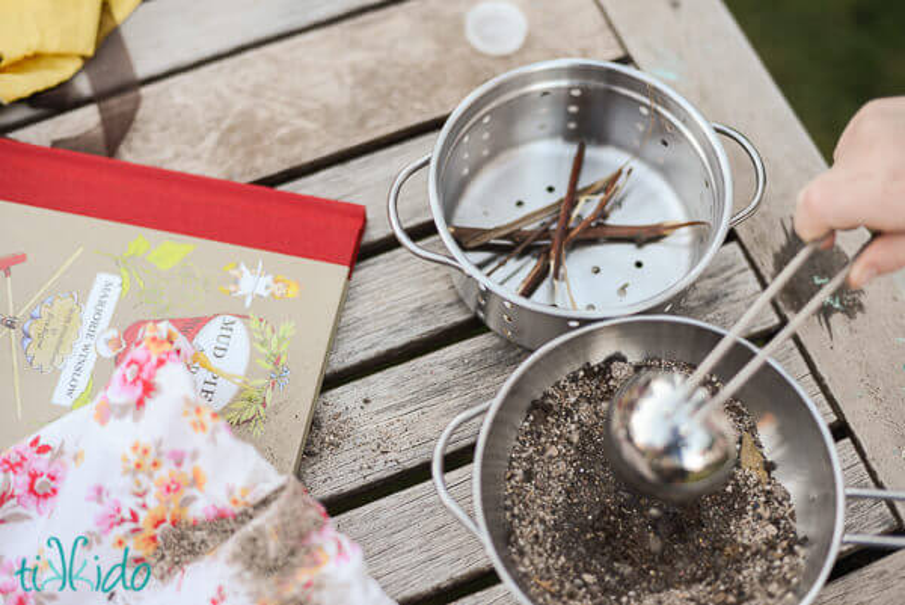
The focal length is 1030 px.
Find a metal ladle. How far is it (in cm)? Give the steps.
Location: (685, 415)
Endpoints: (631, 485), (860, 252)
Span in pixels = √((860 - 631)² + (485 - 252)²) = 327 px
Physical span ≈ 13.5 cm
Depth = focal length · physical span / span in pixels = 1030 · 13.5 / 327 = 42.5 cm
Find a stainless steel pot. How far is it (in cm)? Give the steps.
Location: (533, 174)
Endpoints: (388, 204), (762, 177)
Span in pixels = √((762 - 388)² + (204 - 177)²) = 375 px
Physical span ≈ 18.8 cm
Depth = focal length · physical span / span in pixels = 1030 · 18.8 / 375 = 51.6 cm
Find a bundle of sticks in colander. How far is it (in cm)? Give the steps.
Location: (561, 230)
Endpoints: (465, 248), (706, 224)
Span in pixels = √((706 - 465)² + (248 - 224)²) = 242 px
Physical span ≈ 12.2 cm
Depth = focal length · physical span / span in pixels = 1030 · 12.2 / 242 = 51.9 cm
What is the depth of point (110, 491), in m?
0.455
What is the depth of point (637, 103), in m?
0.508
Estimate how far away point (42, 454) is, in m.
0.461
